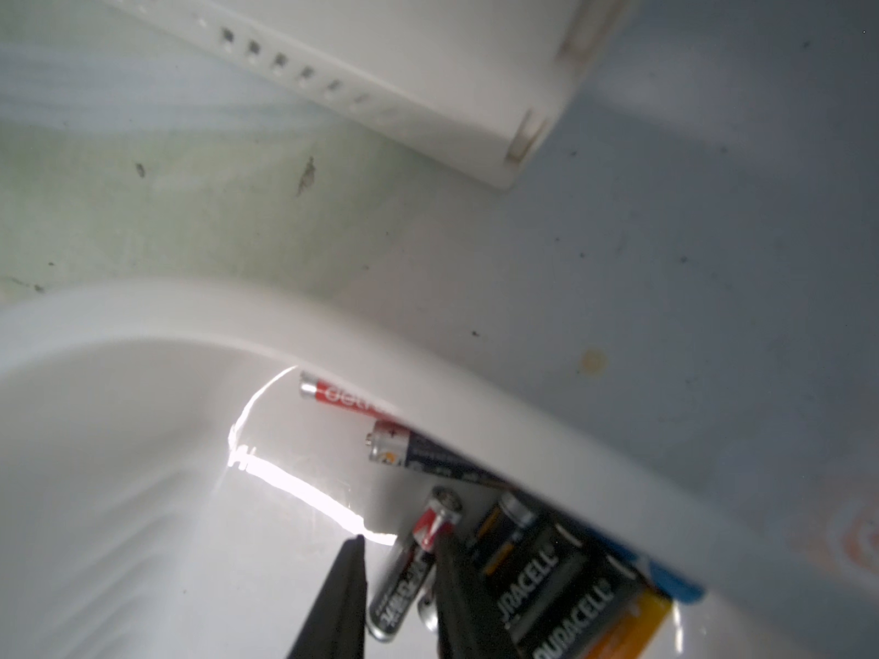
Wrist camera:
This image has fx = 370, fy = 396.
tool tip to the batteries at 436,450: 1 inch
end effector proximity winner the black-and-red battery at 394,594 vs the red label at 343,394: The black-and-red battery
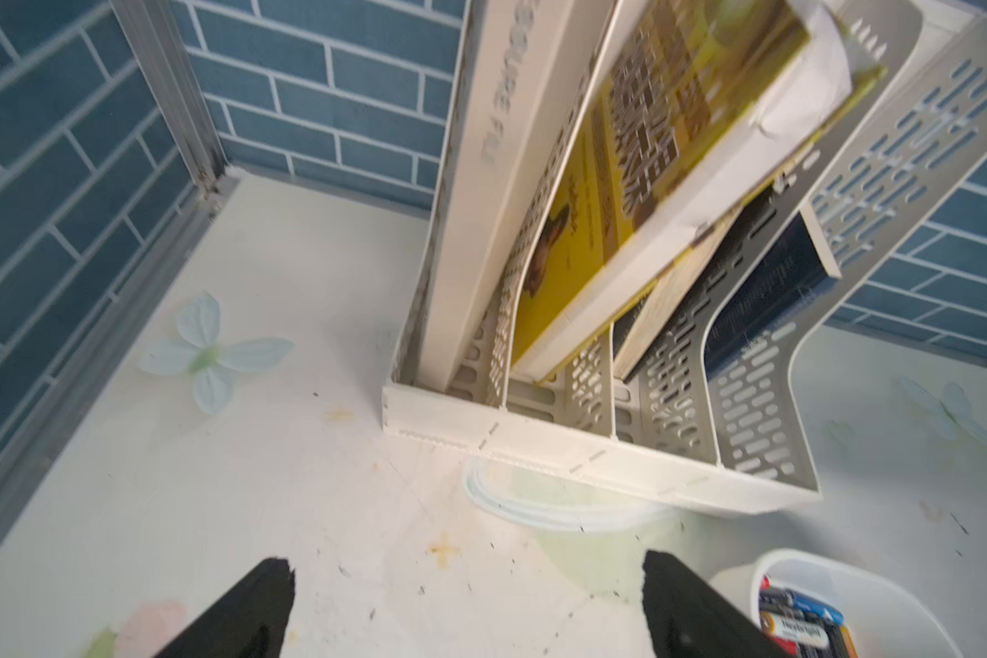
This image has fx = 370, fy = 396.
tool tip to the file holder at 484,167: 4 inches
